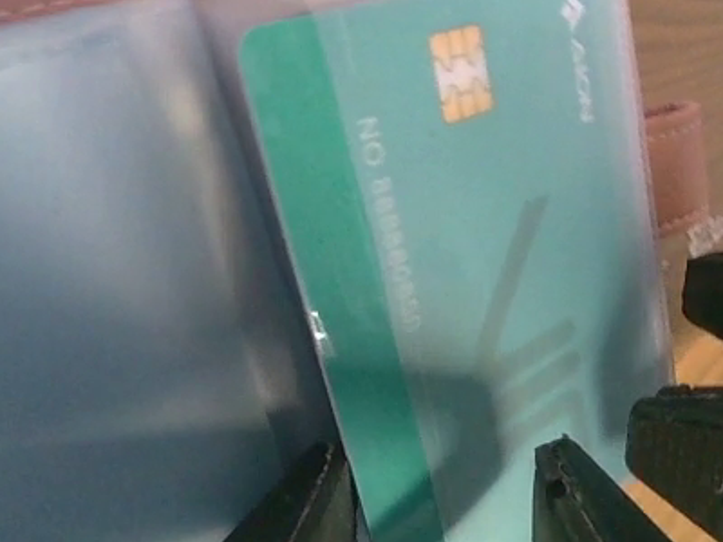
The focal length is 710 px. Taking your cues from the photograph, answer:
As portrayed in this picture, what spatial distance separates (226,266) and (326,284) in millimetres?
12

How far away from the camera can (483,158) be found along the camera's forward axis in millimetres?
91

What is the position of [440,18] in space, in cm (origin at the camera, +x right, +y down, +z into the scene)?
(0.9, -3.0, 8.3)

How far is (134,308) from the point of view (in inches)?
3.12

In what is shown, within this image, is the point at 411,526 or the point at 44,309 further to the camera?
the point at 411,526

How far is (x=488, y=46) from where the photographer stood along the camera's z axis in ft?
0.289

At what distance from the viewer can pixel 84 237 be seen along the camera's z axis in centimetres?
7.5

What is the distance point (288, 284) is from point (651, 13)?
0.095 metres

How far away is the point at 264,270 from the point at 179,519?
3.1 cm

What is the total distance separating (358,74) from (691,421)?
67mm

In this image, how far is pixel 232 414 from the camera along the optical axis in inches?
3.47

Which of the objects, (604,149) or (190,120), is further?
(604,149)

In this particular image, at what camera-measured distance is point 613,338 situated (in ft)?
0.368

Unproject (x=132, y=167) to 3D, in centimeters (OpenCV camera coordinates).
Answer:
(-2.4, -1.1, 7.6)

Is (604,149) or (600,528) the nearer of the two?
(600,528)

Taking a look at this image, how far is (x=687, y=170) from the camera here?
128 millimetres

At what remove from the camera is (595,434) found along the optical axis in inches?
4.49

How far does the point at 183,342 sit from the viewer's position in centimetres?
8.3

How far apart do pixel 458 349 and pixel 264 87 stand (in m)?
0.042

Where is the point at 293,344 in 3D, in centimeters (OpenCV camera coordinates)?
(-0.8, 0.9, 9.0)
